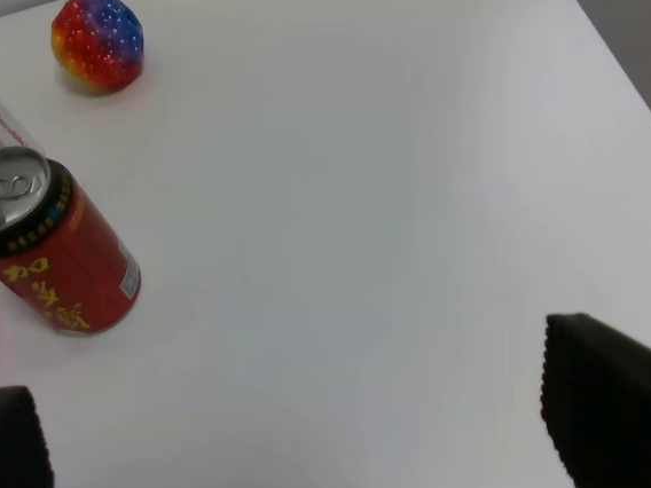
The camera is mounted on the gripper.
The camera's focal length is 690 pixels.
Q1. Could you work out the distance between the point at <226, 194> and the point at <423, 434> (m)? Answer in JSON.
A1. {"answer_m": 0.206}

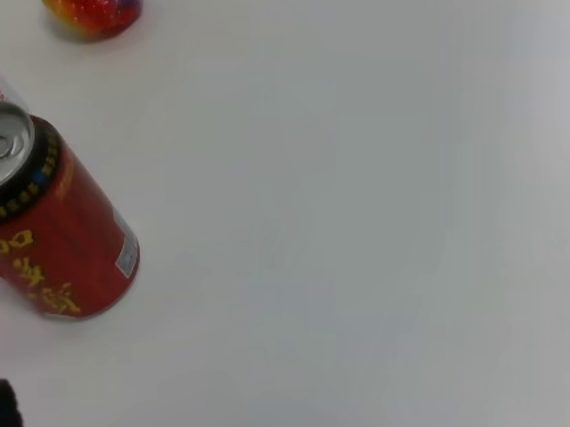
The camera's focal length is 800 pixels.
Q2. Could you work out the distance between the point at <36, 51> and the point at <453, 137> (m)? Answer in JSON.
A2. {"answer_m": 0.295}

